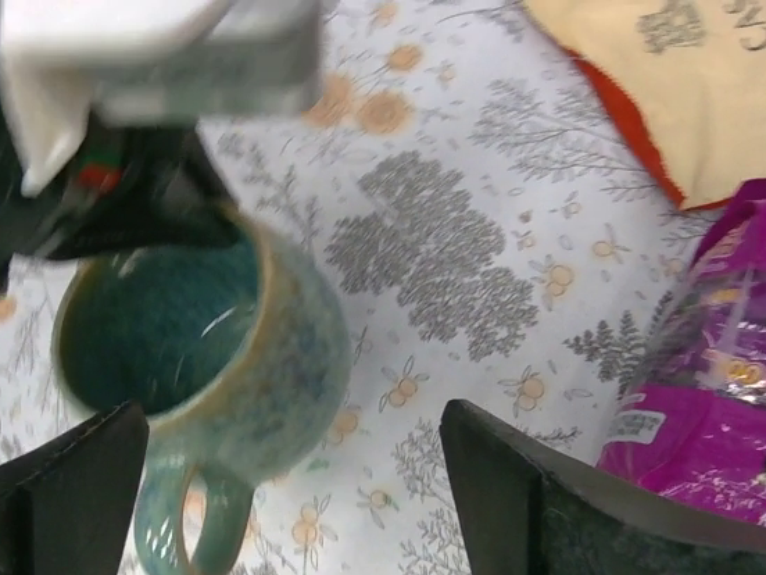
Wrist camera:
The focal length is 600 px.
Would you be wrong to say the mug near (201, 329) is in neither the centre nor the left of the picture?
yes
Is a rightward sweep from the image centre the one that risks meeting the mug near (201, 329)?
no
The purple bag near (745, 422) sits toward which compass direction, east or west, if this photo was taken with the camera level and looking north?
east
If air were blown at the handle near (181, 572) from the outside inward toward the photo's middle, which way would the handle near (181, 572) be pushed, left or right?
right
